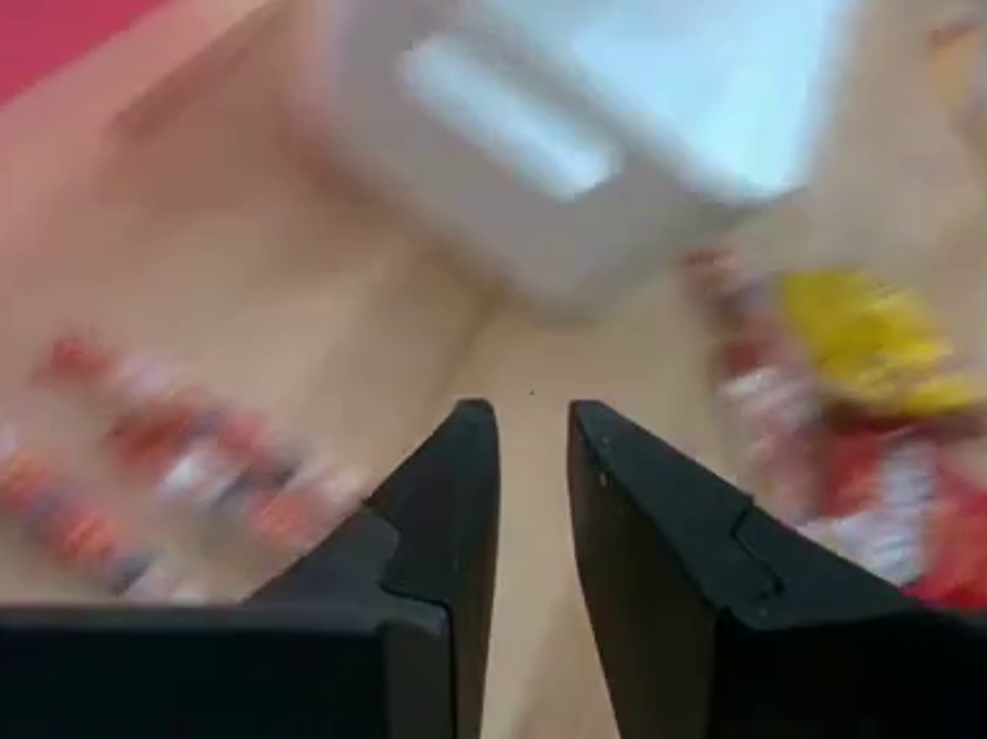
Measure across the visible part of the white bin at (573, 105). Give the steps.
Physical span ≈ 14.3 cm
Edge pixels: (323, 21), (831, 96)
Apparent span = √((831 - 323)² + (96 - 21)²) = 514 px
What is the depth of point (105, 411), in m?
0.190
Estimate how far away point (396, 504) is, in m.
0.075
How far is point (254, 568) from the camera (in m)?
0.183
